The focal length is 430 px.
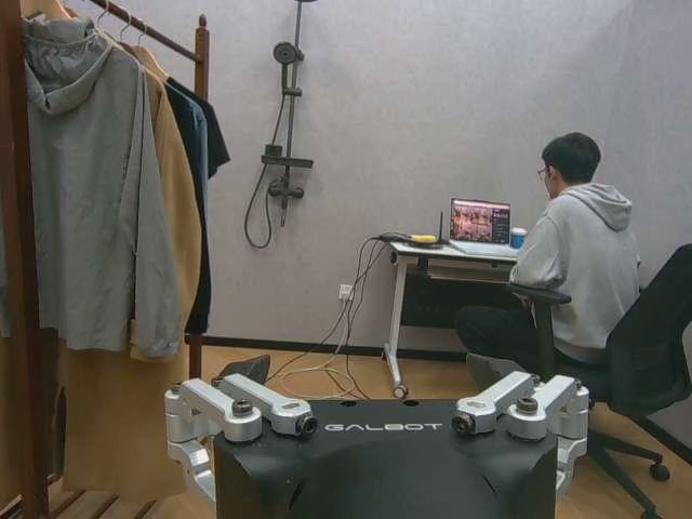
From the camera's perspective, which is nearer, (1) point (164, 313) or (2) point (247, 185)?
(1) point (164, 313)

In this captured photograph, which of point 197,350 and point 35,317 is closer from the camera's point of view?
point 35,317

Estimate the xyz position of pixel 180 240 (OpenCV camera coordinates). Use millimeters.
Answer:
(-385, -56, 969)

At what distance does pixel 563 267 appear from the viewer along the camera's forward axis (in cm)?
150.0

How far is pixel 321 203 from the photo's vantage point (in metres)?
2.44

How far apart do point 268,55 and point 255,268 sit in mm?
1171

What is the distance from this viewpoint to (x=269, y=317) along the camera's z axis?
8.339 feet

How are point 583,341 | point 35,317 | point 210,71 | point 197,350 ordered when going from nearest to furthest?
point 35,317 → point 583,341 → point 197,350 → point 210,71

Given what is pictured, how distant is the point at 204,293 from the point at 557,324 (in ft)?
3.89

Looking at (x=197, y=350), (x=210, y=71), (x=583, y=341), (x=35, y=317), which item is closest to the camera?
(x=35, y=317)

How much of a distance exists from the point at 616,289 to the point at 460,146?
4.100 feet

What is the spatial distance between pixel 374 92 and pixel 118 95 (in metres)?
1.71

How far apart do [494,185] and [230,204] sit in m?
1.52

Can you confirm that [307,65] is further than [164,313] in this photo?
Yes

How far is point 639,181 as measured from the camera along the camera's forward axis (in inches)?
85.69

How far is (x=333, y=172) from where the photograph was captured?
2407 millimetres

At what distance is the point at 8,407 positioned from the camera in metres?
0.93

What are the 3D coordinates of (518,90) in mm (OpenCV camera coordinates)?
(951, -981, 2378)

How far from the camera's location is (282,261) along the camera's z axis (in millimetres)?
2483

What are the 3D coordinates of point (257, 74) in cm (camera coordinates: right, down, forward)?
(-49.2, -103.2, 229.1)

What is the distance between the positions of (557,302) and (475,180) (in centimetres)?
120.7

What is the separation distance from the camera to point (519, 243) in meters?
2.30

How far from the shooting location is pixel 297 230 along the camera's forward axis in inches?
96.66
